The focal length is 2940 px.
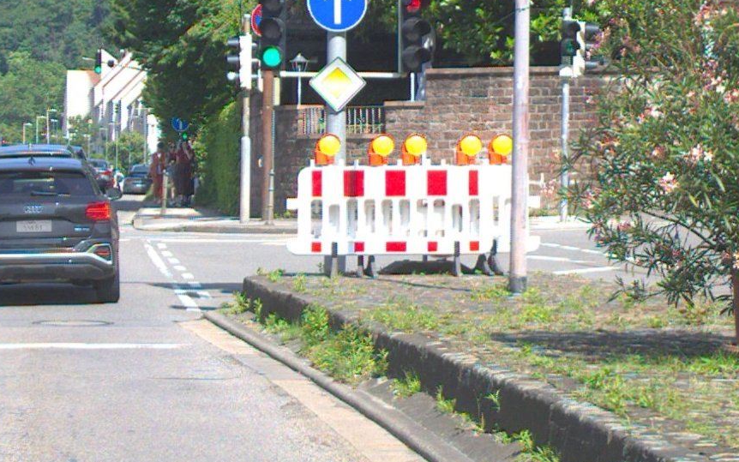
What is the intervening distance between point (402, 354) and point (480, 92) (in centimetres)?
2970

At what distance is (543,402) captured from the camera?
14.8m

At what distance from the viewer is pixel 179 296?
30137mm

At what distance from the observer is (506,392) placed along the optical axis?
15790 millimetres

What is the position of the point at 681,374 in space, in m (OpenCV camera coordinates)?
(1.58, 0.72, 14.91)

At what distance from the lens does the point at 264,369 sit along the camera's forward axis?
70.1 ft

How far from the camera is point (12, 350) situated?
2285 cm

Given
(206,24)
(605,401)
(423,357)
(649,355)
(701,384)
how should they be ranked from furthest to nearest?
(206,24)
(423,357)
(649,355)
(701,384)
(605,401)

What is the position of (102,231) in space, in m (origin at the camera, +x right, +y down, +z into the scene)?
(-2.70, 0.01, 29.56)

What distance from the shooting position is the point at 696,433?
39.6ft

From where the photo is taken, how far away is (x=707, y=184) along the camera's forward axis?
15817mm

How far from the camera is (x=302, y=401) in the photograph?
18.6 m

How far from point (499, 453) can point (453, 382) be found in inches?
115

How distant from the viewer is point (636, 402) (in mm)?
13209

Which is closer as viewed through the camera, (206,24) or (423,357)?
(423,357)

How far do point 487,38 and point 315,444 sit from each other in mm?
35227

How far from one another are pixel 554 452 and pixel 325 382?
6205 mm

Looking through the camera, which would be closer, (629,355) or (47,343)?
(629,355)

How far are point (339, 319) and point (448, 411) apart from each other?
551cm

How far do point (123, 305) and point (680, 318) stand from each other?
9833mm

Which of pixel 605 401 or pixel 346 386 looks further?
pixel 346 386

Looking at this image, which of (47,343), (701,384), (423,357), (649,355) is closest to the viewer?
(701,384)

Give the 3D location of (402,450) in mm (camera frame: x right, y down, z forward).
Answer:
(178, 1160, 15642)
